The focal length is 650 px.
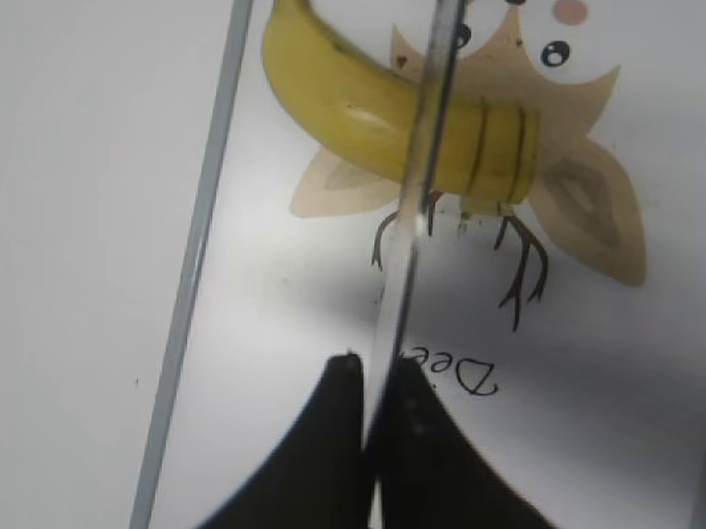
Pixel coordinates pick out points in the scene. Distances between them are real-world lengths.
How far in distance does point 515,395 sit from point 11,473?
213 mm

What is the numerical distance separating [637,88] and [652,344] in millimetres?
97

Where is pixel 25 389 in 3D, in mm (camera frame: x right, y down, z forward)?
(-138, 52, 281)

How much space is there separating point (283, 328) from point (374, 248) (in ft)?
0.16

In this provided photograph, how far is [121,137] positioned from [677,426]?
0.810 ft

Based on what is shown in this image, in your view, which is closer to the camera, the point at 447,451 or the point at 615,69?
the point at 447,451

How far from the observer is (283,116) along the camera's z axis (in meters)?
0.26

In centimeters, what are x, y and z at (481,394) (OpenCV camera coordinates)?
(5.0, 5.1, 25.8)

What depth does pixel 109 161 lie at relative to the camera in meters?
0.27

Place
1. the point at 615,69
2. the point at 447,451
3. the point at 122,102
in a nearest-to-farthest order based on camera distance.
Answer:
the point at 447,451
the point at 615,69
the point at 122,102

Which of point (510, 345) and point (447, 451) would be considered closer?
point (447, 451)

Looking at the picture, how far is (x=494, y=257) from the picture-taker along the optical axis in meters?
0.25

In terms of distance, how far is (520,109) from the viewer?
222mm

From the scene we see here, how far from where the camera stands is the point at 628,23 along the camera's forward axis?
0.24 metres

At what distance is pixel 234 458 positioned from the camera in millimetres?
270

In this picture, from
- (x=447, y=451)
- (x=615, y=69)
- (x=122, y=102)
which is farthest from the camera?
(x=122, y=102)

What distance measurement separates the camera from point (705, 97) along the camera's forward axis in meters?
0.24

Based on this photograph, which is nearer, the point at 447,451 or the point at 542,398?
the point at 447,451

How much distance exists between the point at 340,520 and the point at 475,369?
190 mm

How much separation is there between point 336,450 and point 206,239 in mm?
189

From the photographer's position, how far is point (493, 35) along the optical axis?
24.8 centimetres

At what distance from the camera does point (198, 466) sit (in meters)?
0.27

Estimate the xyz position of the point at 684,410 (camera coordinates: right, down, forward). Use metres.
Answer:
(0.125, 0.055, 0.252)
